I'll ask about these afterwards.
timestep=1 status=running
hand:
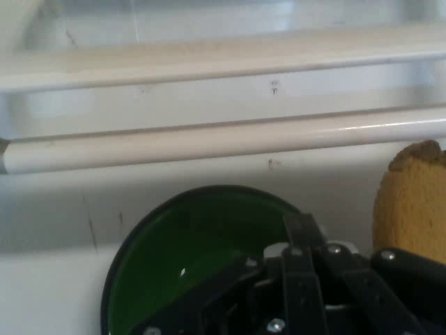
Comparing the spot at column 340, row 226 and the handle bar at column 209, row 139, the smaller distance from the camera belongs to the handle bar at column 209, row 139.
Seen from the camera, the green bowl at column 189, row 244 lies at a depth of 32.1 cm.
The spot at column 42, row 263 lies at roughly 33.0 cm from the camera.
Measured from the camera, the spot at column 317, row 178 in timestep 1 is 35.0 cm away.
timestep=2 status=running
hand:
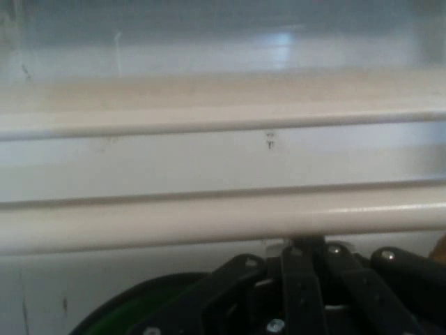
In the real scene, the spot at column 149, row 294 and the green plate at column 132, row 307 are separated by 1.1 cm, point to point.
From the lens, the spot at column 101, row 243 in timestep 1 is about 33.3 cm away.
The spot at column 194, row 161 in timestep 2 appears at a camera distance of 29.4 cm.
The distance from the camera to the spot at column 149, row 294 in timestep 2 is 21.9 cm.
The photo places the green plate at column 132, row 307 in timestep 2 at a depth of 21.7 cm.
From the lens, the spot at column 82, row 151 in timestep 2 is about 29.6 cm away.
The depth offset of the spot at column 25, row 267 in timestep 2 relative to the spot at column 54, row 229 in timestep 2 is 11.1 cm.
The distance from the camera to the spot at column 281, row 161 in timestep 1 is 35.4 cm.
